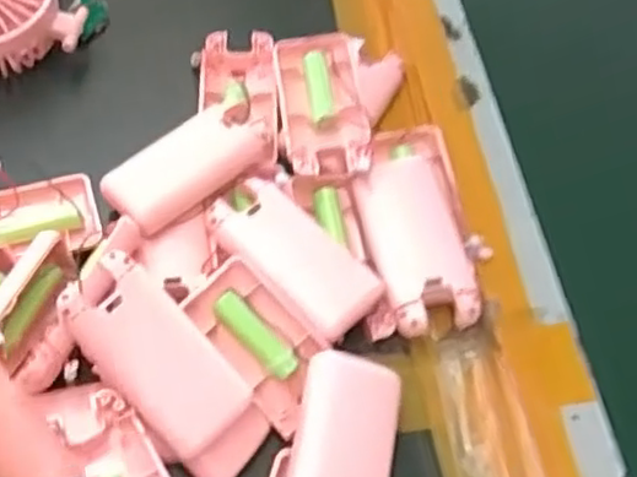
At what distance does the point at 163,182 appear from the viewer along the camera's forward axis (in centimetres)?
40.9

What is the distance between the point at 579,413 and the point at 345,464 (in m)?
0.118

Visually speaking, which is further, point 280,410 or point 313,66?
point 313,66

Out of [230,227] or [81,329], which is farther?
[230,227]

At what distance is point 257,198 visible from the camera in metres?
0.416

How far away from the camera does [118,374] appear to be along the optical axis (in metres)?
0.348

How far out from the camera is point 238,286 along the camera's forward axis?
38.7 centimetres

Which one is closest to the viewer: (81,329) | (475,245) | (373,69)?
(81,329)

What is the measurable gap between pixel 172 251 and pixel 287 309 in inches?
2.68

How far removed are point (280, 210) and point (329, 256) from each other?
0.036 m

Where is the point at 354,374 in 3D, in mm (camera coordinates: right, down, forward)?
(15, 63, 375)

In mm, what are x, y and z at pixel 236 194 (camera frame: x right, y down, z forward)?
(-44, -23, 417)

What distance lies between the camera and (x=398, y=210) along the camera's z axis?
1.424ft

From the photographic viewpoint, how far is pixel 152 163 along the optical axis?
413mm

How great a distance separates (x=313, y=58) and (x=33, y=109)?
1.138 feet

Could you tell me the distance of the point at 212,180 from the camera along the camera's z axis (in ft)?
1.365

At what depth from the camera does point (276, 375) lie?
385 millimetres

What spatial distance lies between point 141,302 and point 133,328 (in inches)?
0.48

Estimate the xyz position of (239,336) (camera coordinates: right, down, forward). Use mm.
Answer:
(-39, 48, 387)

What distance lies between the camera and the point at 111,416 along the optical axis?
35.3 cm

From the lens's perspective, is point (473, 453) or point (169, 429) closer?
point (169, 429)

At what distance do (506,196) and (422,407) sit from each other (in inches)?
4.95

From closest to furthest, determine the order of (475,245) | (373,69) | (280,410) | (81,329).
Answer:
(81,329) → (280,410) → (475,245) → (373,69)
